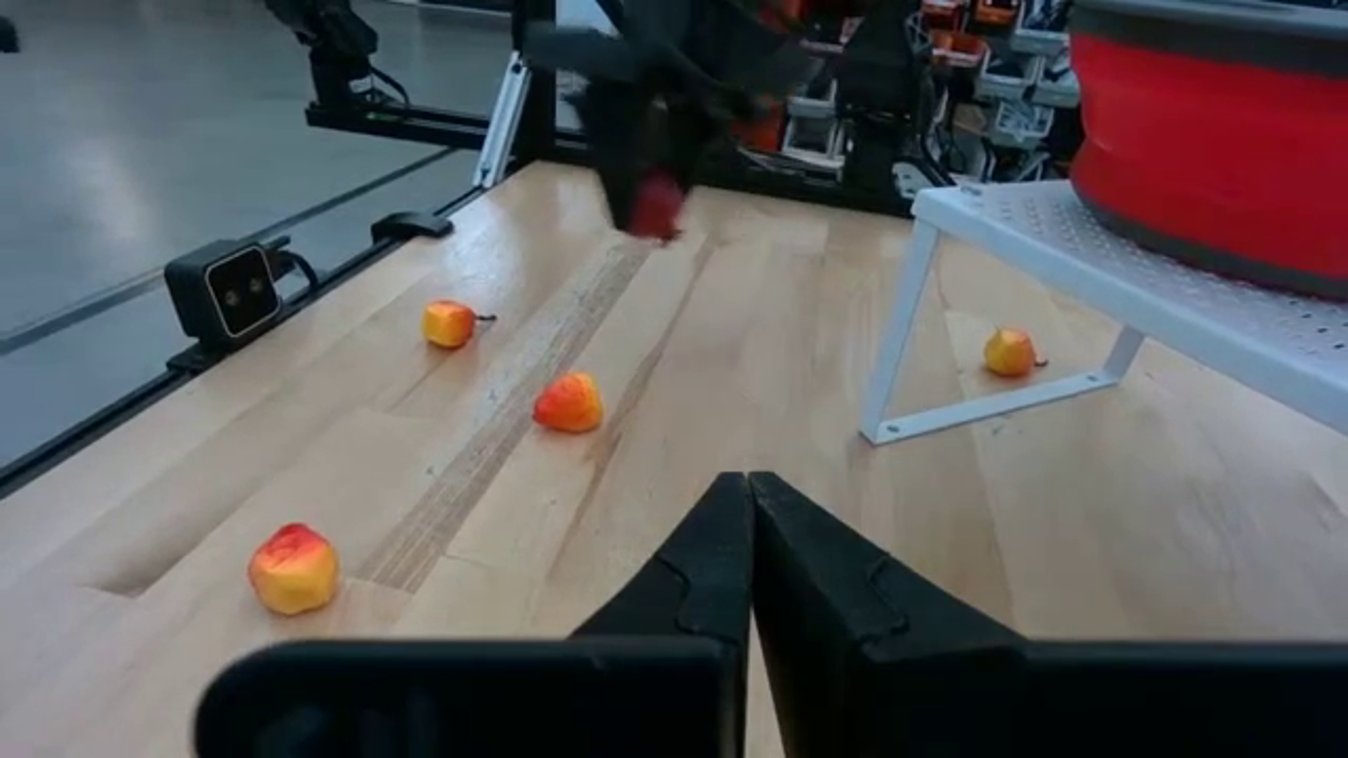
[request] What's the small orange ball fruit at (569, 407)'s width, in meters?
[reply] roughly 0.032m
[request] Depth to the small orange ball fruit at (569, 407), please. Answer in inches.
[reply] roughly 13.7in
